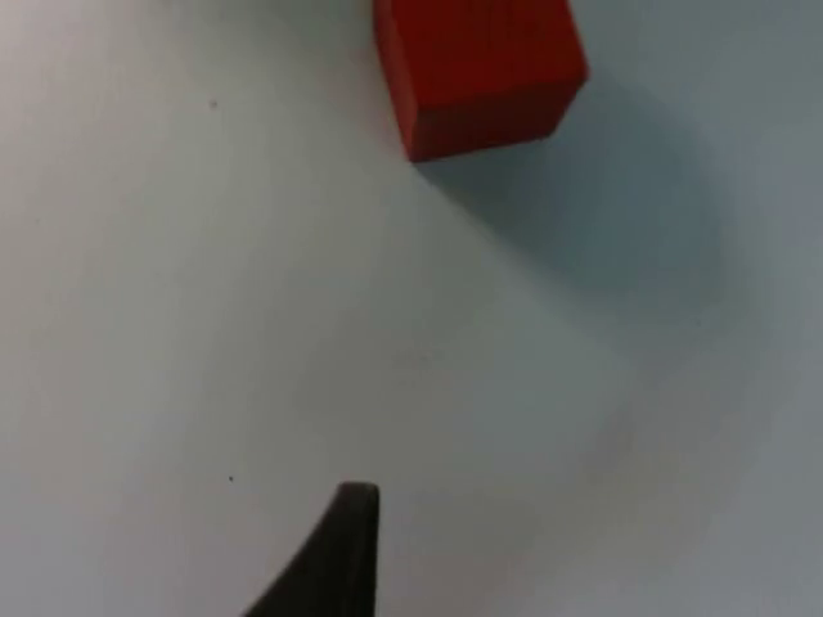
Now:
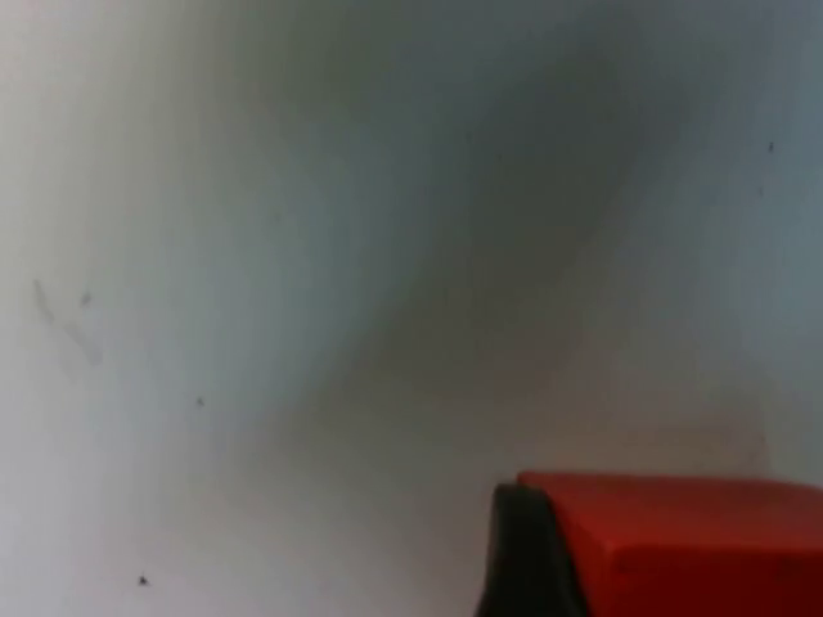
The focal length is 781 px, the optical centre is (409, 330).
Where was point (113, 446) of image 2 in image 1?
[186, 63]
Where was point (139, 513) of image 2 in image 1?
[205, 91]
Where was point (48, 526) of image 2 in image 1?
[163, 103]
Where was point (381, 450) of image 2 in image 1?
[315, 45]
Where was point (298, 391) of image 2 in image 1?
[269, 24]
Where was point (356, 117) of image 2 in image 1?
out of view
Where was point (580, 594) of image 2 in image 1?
on the gripper
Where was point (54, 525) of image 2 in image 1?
[166, 102]
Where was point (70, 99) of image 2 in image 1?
out of view
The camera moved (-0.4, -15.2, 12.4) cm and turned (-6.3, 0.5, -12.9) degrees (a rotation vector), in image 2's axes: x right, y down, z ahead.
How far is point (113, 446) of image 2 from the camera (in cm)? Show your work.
In image 1: (186, 63)
Lens distortion: small
Corrected for the turn = (186, 63) rotated by (6.3, -0.5, 12.9) degrees = (246, -84)
Shift in y = -84 - 446 = -530 px
Pixels from centre = -84 - 330 = -414 px
Depth = (focal length × move down - pixels from centre × move ahead) / shift = (781 × (-15.2) - (-414) × 12.4) / (-530) = (-11871.2 - (-5133.6)) / (-530) = -6737.6 / (-530) = 12.7 cm
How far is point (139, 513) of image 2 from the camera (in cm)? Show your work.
In image 1: (205, 91)
Lens distortion: small
Corrected for the turn = (205, 91) rotated by (6.3, -0.5, 12.9) degrees = (260, -50)
Shift in y = -50 - 513 = -563 px
Pixels from centre = -50 - 330 = -380 px
Depth = (focal length × move down - pixels from centre × move ahead) / shift = (781 × (-15.2) - (-380) × 12.4) / (-563) = (-11871.2 - (-4712)) / (-563) = -7159.2 / (-563) = 12.7 cm
